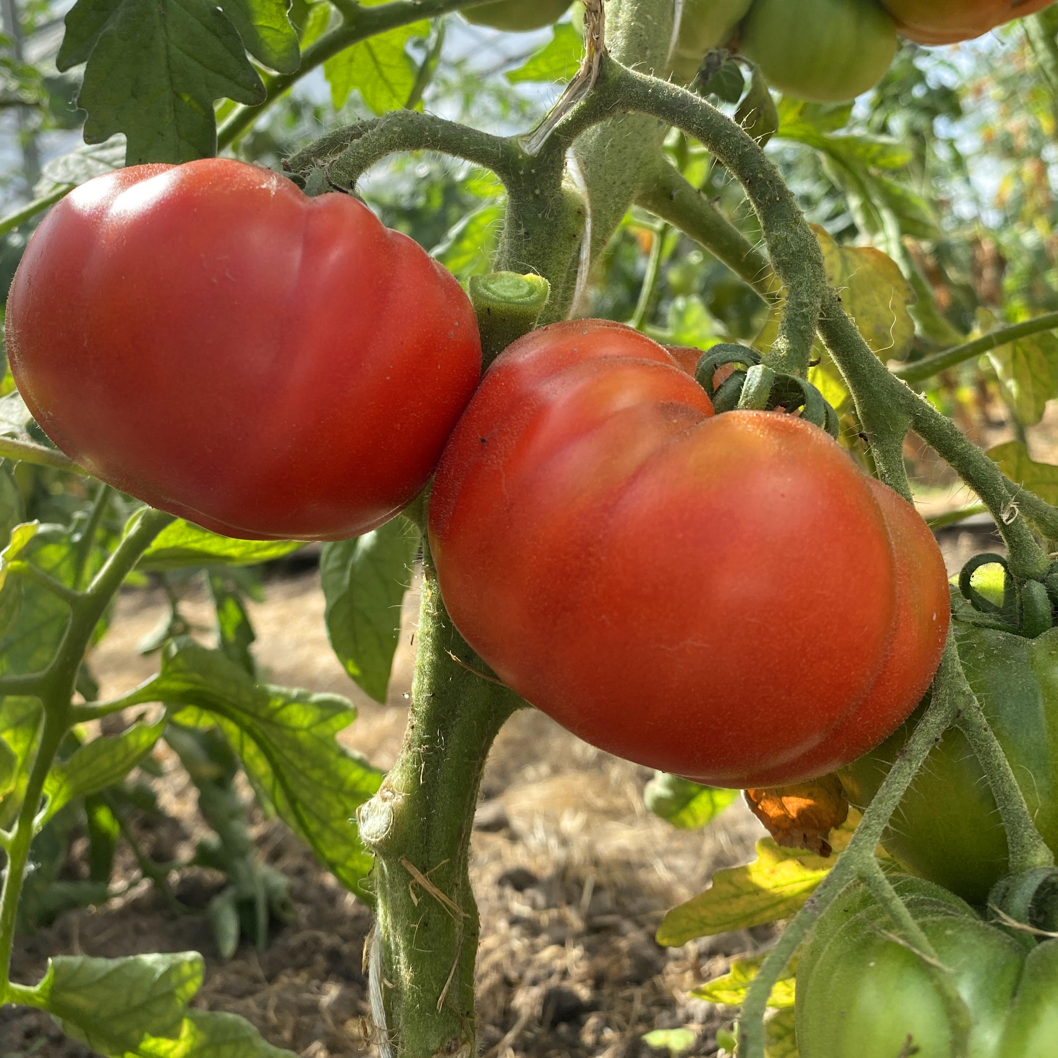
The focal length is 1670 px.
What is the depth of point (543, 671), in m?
0.292
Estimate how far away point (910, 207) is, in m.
0.563
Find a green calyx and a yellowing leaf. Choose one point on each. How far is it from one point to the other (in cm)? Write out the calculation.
Green calyx: at (761, 387), depth ~ 30.5 cm
Yellowing leaf: at (748, 895), depth ~ 40.5 cm
Offset across the image ~ 11.5 cm
Depth offset = 40.5 - 30.5 = 10.0 cm
Total distance = sqrt(offset across the image**2 + depth offset**2) = sqrt(11.5**2 + 10.0**2) = 15.2 cm
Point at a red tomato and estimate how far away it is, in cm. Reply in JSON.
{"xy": [662, 562], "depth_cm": 28.2}
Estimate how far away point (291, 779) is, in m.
0.469
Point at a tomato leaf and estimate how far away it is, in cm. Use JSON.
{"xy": [277, 748], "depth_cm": 46.6}
